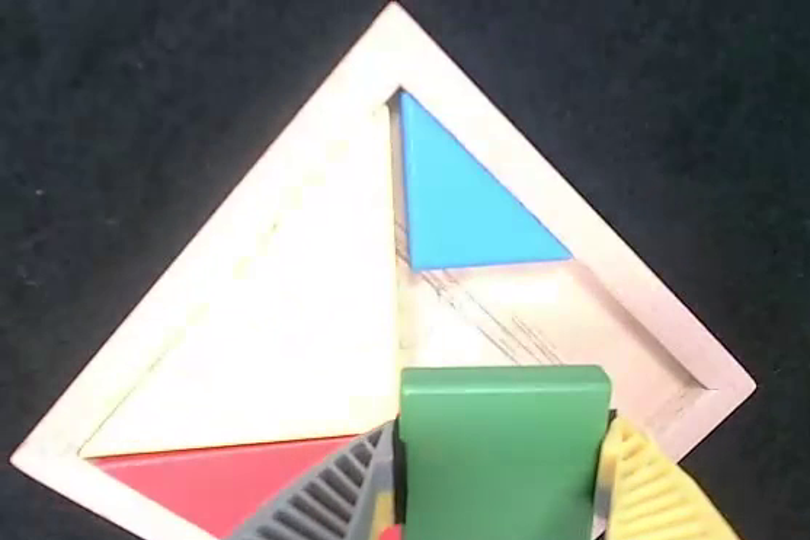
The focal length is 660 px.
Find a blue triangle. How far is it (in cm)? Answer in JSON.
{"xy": [452, 197], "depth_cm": 14.2}
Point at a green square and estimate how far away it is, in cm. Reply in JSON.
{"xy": [502, 438], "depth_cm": 12.4}
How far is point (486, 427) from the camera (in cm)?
12.2
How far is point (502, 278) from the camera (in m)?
0.152
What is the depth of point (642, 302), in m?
0.155
